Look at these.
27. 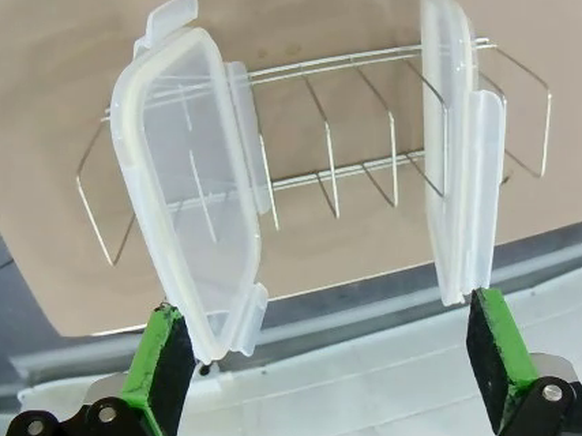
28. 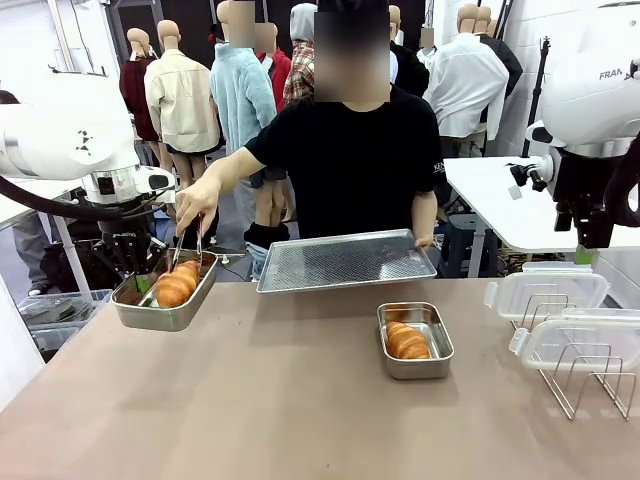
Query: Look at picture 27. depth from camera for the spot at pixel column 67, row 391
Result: 170.7 centimeters
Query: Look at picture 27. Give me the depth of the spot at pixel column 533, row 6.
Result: 33.7 centimeters
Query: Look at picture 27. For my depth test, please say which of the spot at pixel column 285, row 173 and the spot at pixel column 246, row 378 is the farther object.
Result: the spot at pixel column 246, row 378
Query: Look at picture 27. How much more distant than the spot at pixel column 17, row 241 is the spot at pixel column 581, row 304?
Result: 118.3 centimeters
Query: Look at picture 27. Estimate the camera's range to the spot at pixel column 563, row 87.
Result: 37.3 centimeters
